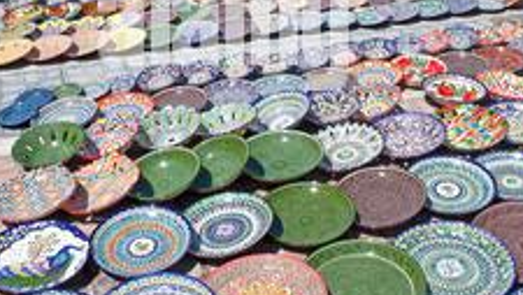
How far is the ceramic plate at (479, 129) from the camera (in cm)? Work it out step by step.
Opposite edges: (444, 129), (508, 129)
Physical size ≈ 38.8 cm
Apparent size = 508 - 444 = 64 px
Focal length ≈ 720 px
Distance from the camera = focal length × physical size / apparent size = 720 × 38.8 / 64 = 436.5 cm
